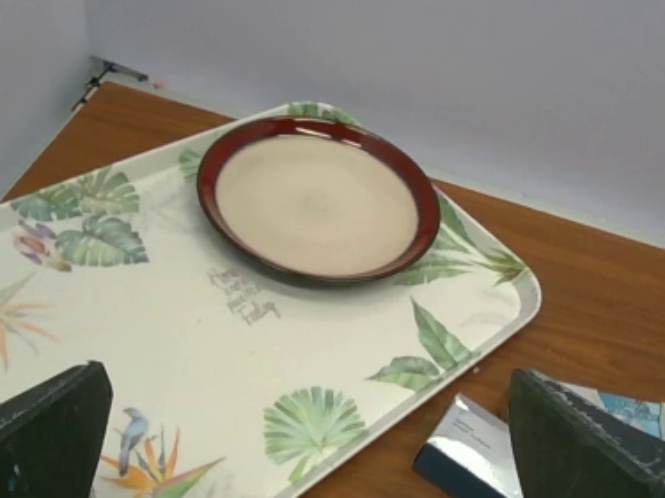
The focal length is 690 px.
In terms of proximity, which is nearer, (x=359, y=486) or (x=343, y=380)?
(x=359, y=486)

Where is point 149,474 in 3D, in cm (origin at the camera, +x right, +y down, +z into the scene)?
(-10.9, 13.5, 40.9)

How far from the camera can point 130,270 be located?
20.13 inches

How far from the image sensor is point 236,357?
0.475 meters

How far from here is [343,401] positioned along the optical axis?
46.7 centimetres

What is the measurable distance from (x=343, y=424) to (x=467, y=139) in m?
0.334

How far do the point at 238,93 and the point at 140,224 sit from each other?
20.9 centimetres

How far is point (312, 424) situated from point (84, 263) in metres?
0.207

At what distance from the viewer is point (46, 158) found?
1.921ft

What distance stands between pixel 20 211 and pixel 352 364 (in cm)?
27.5

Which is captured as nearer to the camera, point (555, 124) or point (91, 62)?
point (555, 124)

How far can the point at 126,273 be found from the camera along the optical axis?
50.8cm

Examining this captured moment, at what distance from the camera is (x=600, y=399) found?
468 millimetres

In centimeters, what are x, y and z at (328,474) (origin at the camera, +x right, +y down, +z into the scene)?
(-0.2, 14.4, 43.6)

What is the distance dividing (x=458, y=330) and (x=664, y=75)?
28.6 cm

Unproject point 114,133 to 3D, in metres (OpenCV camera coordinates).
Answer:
(-0.194, -0.102, 0.622)

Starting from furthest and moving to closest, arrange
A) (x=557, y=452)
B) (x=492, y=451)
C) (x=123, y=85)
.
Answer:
(x=123, y=85) → (x=492, y=451) → (x=557, y=452)

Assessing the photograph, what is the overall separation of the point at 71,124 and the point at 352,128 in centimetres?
25.1

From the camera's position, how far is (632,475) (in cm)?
8.8

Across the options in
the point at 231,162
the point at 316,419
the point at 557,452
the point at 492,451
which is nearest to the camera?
the point at 557,452

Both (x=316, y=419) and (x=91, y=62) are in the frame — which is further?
(x=91, y=62)

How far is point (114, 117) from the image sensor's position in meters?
0.637

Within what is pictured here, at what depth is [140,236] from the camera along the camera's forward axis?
53.5cm
